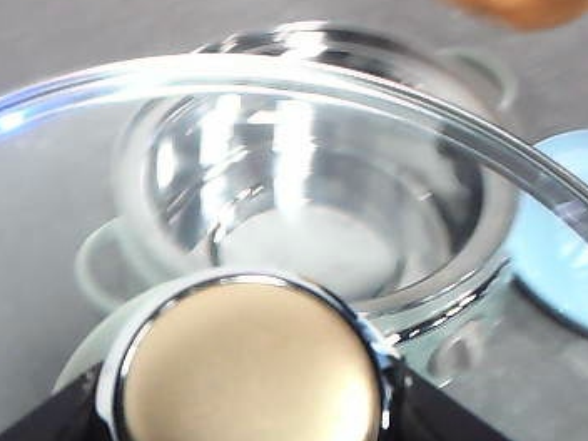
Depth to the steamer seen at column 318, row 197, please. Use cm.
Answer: Approx. 45.5 cm.
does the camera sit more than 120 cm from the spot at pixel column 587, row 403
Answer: No.
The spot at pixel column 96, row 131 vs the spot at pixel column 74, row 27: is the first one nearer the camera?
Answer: Yes.
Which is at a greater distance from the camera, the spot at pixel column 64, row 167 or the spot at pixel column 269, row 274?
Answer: The spot at pixel column 64, row 167.
